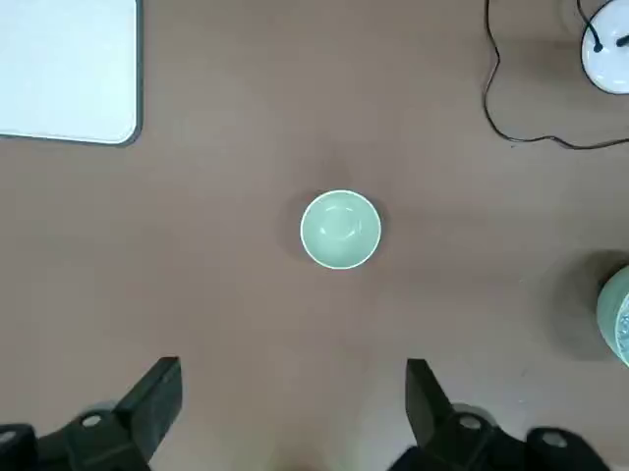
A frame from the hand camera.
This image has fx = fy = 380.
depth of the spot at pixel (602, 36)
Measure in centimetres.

55.6 cm

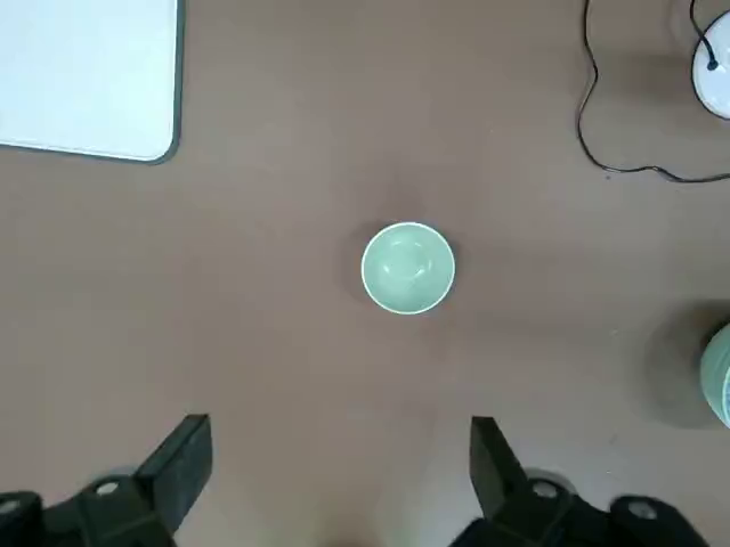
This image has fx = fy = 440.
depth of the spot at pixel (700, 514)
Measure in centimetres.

69.9 cm

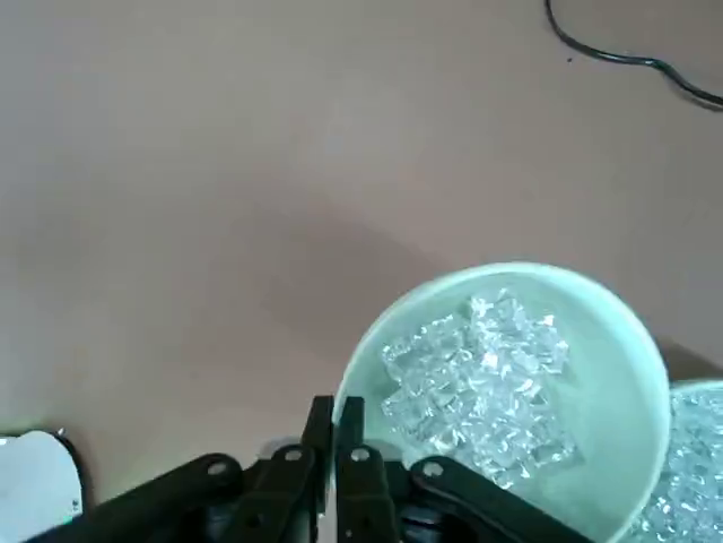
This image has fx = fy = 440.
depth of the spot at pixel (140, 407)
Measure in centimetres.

51.2 cm

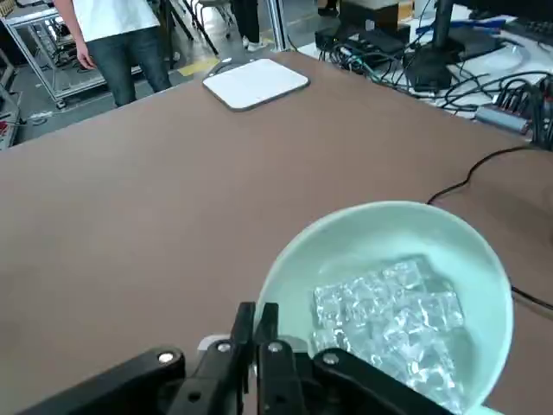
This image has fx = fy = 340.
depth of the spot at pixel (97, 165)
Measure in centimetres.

78.9 cm

